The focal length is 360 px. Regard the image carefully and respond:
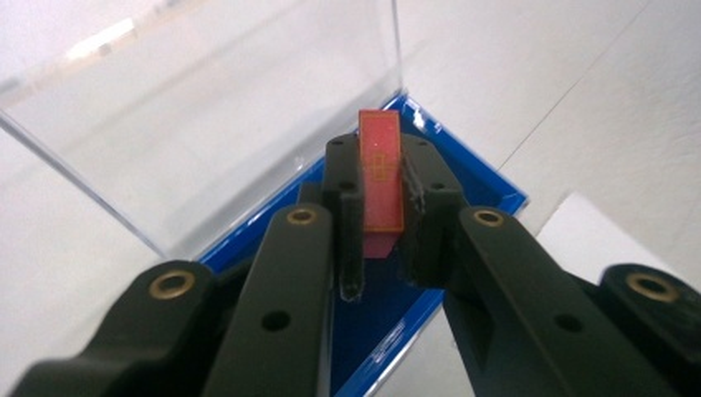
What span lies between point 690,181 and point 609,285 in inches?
8.15

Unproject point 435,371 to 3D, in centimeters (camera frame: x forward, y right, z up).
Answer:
(15.2, 3.6, -7.3)

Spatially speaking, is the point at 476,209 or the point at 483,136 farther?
the point at 483,136

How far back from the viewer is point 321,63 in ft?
0.69

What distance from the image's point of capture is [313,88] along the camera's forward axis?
0.666 feet

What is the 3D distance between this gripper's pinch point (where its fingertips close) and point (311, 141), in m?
0.09

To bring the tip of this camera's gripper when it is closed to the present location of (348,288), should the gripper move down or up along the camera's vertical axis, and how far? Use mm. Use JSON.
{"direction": "down", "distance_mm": 27}

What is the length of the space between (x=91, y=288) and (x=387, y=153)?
0.459 feet

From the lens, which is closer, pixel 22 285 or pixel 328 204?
pixel 328 204

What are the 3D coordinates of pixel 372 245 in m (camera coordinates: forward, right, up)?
(0.107, 0.007, -0.014)

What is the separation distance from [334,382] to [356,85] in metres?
0.15

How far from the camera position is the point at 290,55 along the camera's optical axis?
0.691 feet

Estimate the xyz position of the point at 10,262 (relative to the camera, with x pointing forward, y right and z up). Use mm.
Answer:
(153, -146, -27)

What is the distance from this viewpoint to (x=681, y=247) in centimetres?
18.7

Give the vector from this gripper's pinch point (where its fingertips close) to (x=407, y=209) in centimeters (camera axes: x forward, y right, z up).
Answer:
(-1.3, 1.0, -0.7)

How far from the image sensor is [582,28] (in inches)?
9.66

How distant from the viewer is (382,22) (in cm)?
22.9

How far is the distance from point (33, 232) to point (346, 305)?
14.3 cm

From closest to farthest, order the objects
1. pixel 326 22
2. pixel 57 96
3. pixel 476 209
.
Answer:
1. pixel 476 209
2. pixel 57 96
3. pixel 326 22

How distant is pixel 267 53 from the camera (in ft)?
0.69

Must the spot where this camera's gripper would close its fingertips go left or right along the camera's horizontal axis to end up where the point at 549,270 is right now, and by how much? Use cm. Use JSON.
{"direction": "right", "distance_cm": 3.1}

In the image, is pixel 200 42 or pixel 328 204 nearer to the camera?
pixel 328 204

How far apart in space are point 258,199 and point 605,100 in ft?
0.72

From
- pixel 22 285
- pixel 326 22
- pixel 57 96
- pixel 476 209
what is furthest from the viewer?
pixel 326 22

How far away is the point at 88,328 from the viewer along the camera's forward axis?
0.15 meters

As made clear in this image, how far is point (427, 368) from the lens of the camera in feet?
0.50

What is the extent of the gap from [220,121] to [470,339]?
0.16 m
